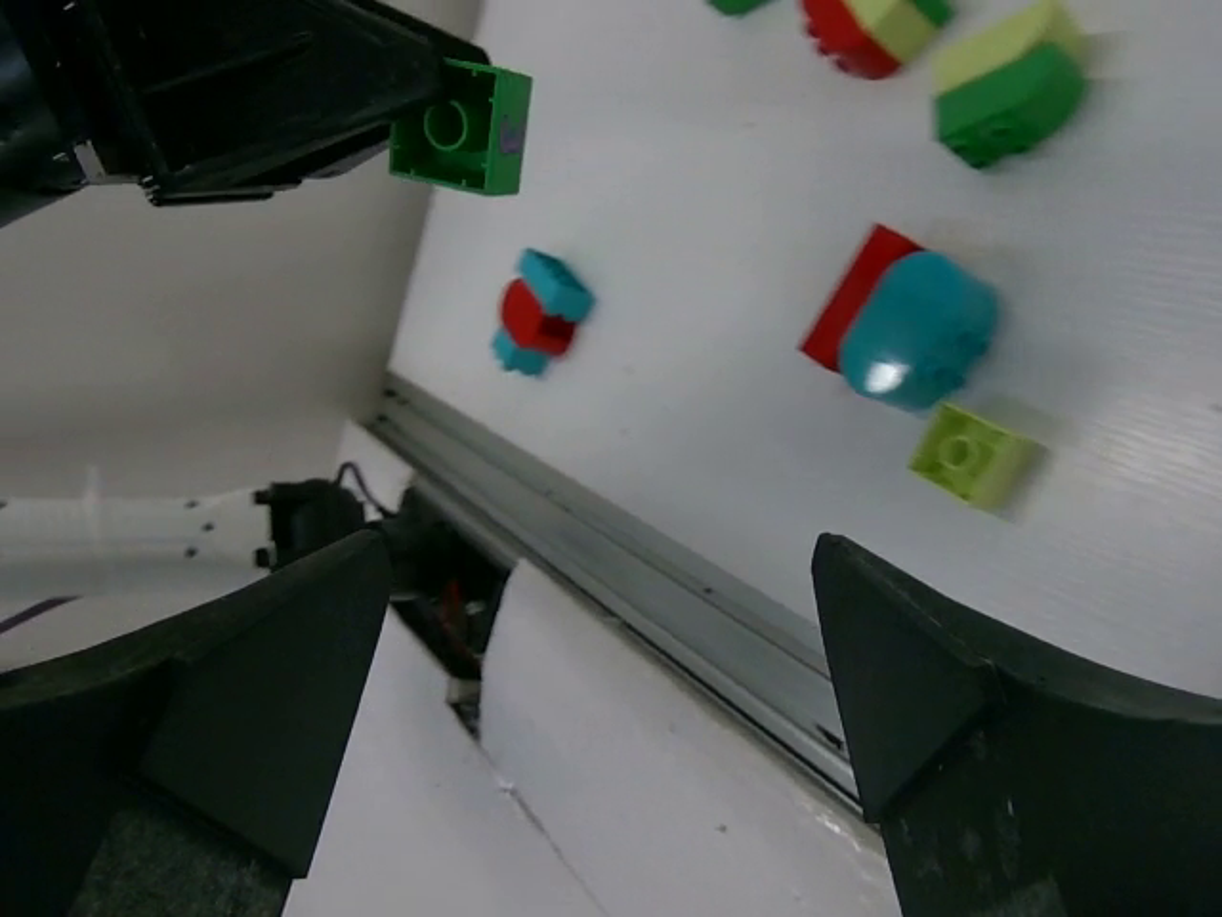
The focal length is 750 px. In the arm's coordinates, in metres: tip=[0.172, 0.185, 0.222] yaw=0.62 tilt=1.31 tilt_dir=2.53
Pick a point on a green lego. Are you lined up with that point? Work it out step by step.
Green lego: at (464, 142)
Going straight down, the gripper lands at: (1050, 602)
Gap right in the image ≈ -0.036 m
Gap up in the image ≈ 0.108 m
Image right, in the arm's axes = (cos(yaw), sin(yaw)) = (cos(0.62), sin(0.62)) = (0.814, 0.581)
Image up, in the arm's axes = (-sin(yaw), cos(yaw)) = (-0.581, 0.814)
Move = gap right × image right + gap up × image up = -0.036 × (0.814, 0.581) + 0.108 × (-0.581, 0.814) = (-0.092, 0.067) m
Goal = tip + move = (0.172, 0.185) + (-0.092, 0.067) = (0.080, 0.252) m
Length of the move = √((-0.092)² + 0.067²) = 0.114 m
Lined up (within 0.02 m)? 0.114 ≥ 0.02, so no
